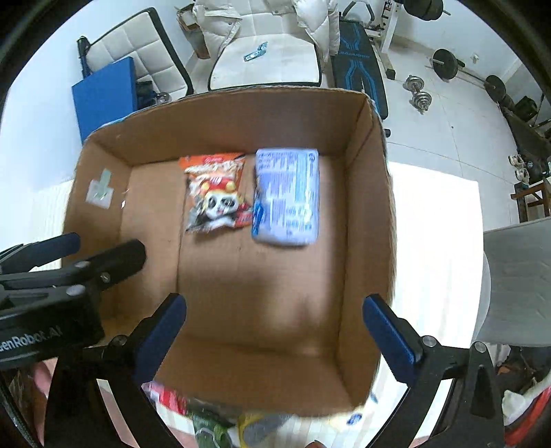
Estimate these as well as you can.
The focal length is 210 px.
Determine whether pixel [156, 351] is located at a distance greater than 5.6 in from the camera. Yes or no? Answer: No.
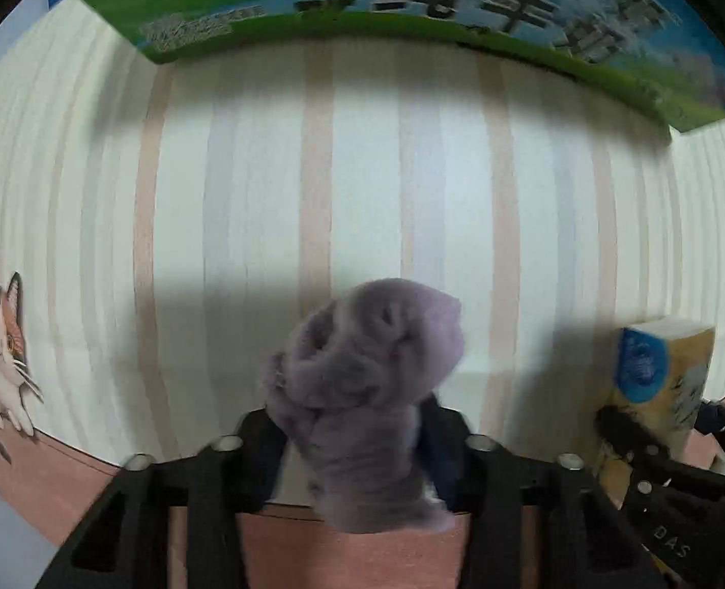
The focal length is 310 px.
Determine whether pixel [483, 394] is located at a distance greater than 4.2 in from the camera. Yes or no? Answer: Yes.
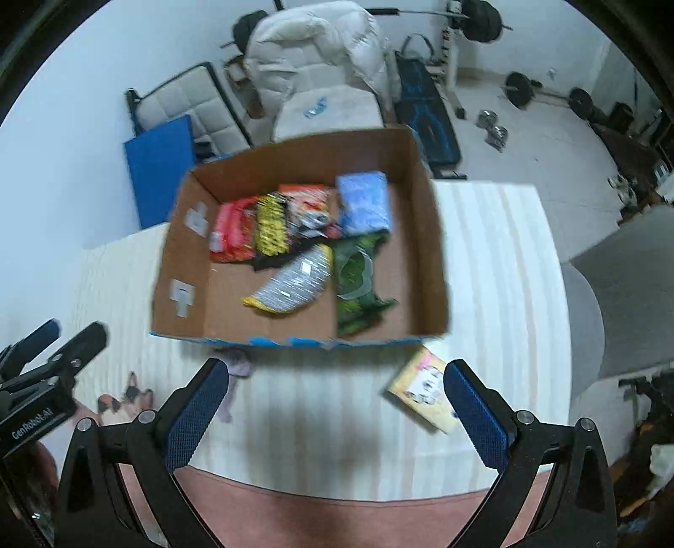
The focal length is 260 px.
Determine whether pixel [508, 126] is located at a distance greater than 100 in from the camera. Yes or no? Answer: No.
